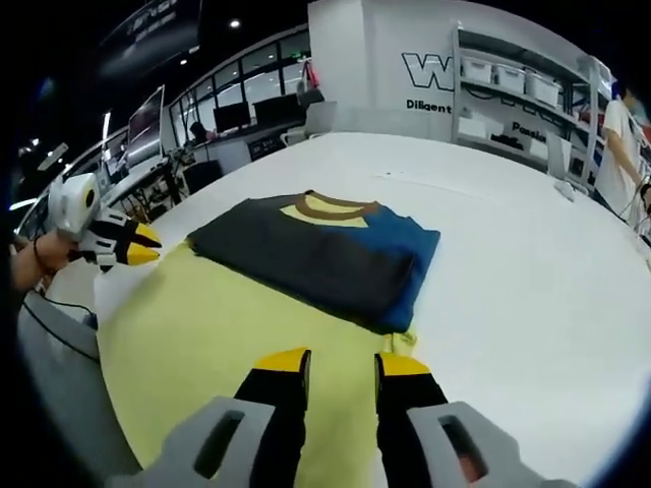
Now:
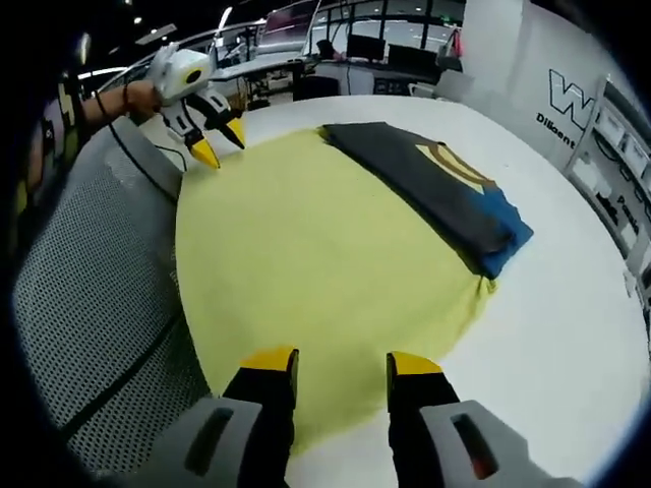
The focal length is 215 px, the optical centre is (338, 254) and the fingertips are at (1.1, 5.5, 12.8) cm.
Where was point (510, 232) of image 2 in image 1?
[409, 254]
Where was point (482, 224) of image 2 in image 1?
[371, 268]
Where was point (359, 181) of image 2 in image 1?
[233, 287]
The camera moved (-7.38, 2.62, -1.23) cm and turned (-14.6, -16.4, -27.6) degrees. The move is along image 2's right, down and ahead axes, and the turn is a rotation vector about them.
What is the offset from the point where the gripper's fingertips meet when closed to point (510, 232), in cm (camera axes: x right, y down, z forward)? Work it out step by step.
Match in image 1: (409, 254)
Lens distortion: too large to triangulate
Depth ≈ 19.7 cm
Right of the camera ≈ 20.7 cm
Down from the camera ≈ -2.6 cm
Offset = (right, down, depth) - fingertips = (20.7, -2.6, 19.7) - (1.1, 5.5, 12.8) = (19.6, -8.1, 6.9) cm
Between the fingers? no
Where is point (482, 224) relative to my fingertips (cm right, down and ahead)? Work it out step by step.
Match in image 1: (371, 268)
Lens distortion: too large to triangulate
Depth ≈ 20.6 cm
Right of the camera ≈ 16.7 cm
Down from the camera ≈ -3.5 cm
Offset = (right, down, depth) - fingertips = (16.7, -3.5, 20.6) - (1.1, 5.5, 12.8) = (15.6, -9.0, 7.8) cm
Between the fingers? no
